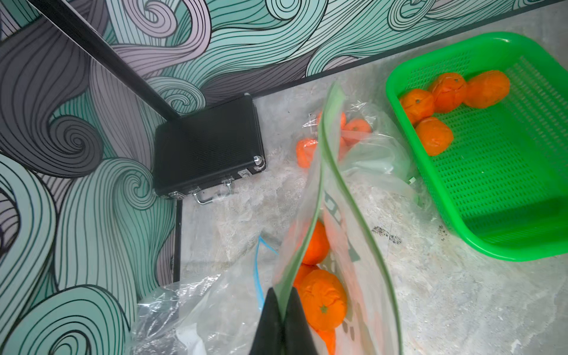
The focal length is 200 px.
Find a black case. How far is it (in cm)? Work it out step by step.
Pixel: (208, 145)
Opposite edges: (153, 171), (260, 133)
Apparent size = √((260 - 153)² + (171 - 133)²) = 114 px
Real size ≈ 30.7 cm
Depth = focal length × real size / apparent size = 200 × 30.7 / 114 = 53.9 cm
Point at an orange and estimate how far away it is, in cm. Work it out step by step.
Pixel: (435, 133)
Opposite edges: (426, 118), (443, 151)
Apparent size = √((443 - 426)² + (151 - 118)²) = 37 px
Real size ≈ 7.0 cm
Depth = focal length × real size / apparent size = 200 × 7.0 / 37 = 37.8 cm
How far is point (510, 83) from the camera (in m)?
0.396
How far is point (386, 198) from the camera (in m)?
0.432
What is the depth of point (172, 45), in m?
0.500
